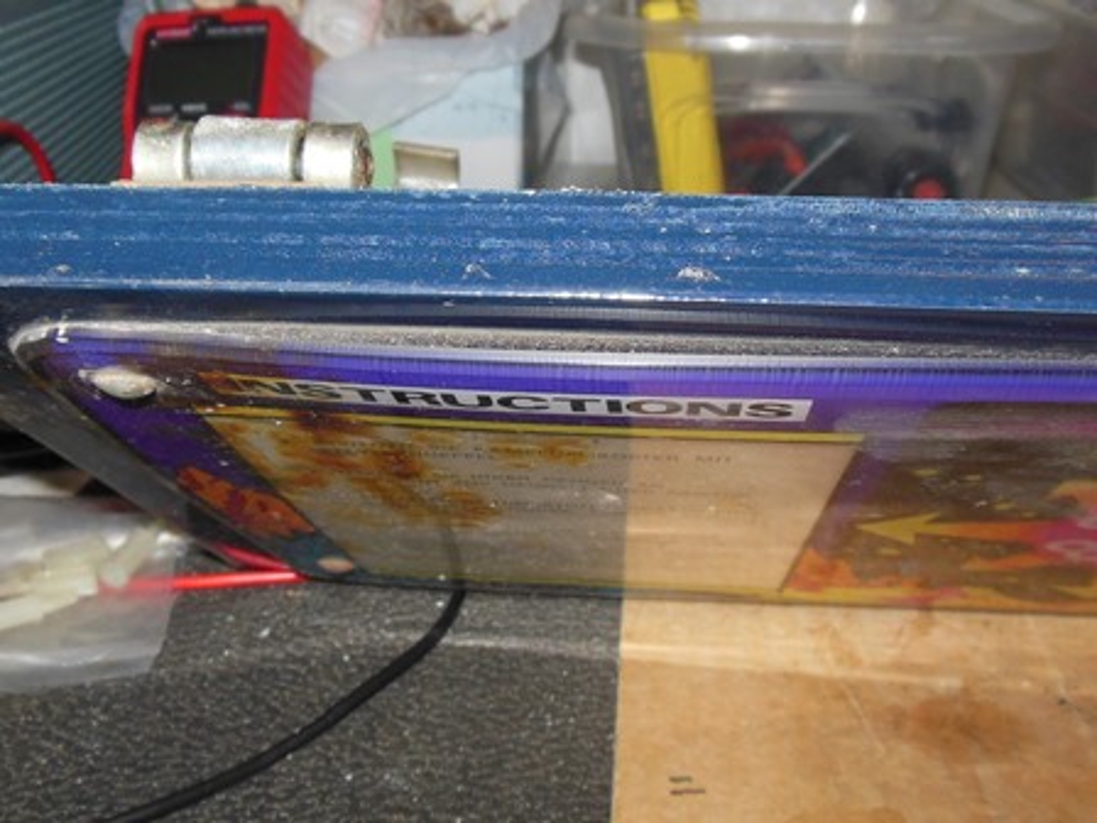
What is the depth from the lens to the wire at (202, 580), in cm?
31.0
